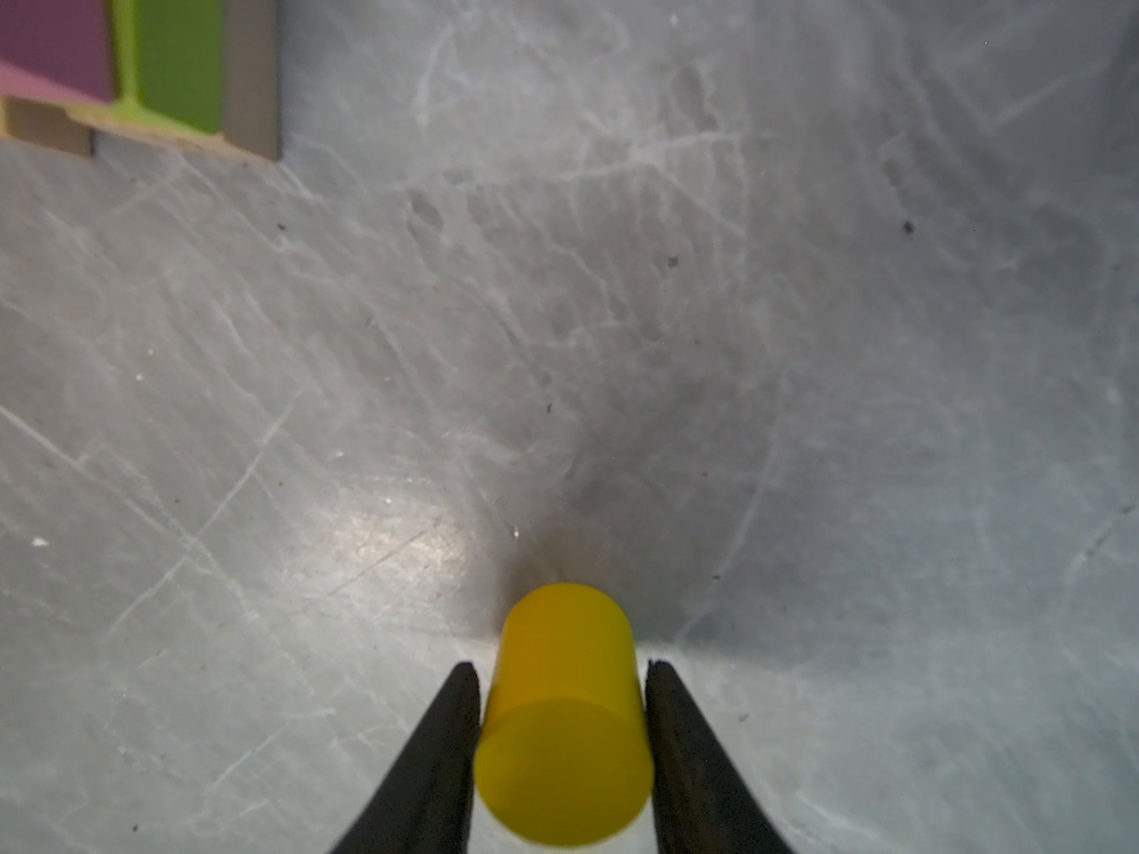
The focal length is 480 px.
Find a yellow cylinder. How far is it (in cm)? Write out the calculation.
Position in the image: (561, 760)
Edges: (483, 727), (641, 703)
Size in pixels = √((641 − 483)² + (727 − 703)²) = 160 px
Actual size ≈ 2.6 cm
Distance = focal length × actual size ÷ size in pixels = 480 × 2.6 ÷ 160 = 7.8 cm
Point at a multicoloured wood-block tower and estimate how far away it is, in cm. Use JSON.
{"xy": [162, 72], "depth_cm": 6.1}
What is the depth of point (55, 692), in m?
0.12
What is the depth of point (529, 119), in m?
0.09
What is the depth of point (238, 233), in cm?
9.1
